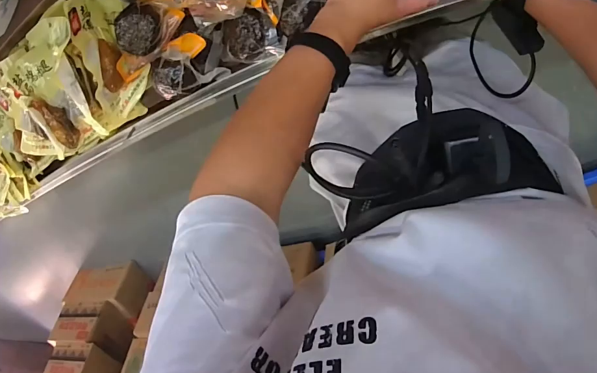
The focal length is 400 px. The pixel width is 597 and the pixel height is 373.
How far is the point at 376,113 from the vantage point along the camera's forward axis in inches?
21.00

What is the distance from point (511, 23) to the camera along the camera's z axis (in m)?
0.349

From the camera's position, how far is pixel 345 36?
38.8 centimetres

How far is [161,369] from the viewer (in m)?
0.212

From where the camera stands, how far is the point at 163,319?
0.241 m

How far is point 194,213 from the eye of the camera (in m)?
0.286

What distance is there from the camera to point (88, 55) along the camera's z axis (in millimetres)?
525

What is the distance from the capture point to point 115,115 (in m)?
0.589

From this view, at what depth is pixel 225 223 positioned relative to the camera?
0.273 metres
